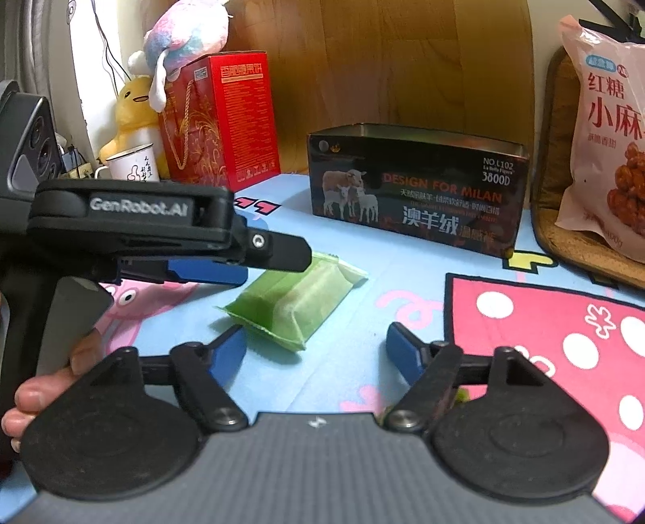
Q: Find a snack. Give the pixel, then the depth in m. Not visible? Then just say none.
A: (298,298), 0.17 m
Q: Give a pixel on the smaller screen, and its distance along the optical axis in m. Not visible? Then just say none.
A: none
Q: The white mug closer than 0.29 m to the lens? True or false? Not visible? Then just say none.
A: False
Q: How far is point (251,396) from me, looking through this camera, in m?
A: 0.14 m
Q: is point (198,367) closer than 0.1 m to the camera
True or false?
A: True
